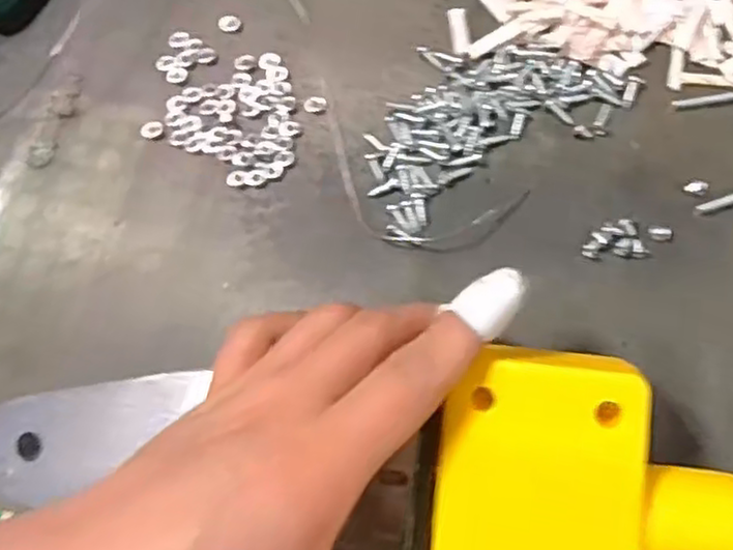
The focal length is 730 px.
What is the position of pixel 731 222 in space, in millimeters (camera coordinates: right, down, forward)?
(144, -21, 276)

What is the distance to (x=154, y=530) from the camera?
19.0cm

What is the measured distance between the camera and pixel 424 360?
20.9 cm

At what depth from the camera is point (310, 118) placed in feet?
1.008

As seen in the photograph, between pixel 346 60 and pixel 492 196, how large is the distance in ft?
0.290

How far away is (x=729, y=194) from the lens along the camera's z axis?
0.911 ft

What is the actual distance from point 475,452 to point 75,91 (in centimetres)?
22.9

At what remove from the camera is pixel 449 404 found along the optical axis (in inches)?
8.81

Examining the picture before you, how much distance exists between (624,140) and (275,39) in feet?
0.513

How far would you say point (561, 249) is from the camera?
0.282 meters

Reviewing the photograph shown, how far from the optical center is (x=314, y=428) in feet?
0.673

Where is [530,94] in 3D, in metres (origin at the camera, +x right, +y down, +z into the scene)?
(0.069, -0.076, 0.293)

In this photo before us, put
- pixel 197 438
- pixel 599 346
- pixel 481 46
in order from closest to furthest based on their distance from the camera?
1. pixel 197 438
2. pixel 599 346
3. pixel 481 46

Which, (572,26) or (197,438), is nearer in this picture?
(197,438)

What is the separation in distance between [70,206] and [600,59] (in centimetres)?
22.8

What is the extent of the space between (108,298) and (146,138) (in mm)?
68

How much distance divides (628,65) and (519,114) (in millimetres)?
52

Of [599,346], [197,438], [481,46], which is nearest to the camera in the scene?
[197,438]

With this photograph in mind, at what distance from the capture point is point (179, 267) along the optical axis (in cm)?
29.7

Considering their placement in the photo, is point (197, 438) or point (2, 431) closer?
point (197, 438)

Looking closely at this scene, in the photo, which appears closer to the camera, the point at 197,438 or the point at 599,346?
the point at 197,438

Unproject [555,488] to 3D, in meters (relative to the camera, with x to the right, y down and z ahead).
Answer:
(0.056, 0.061, 0.220)

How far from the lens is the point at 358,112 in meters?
0.304
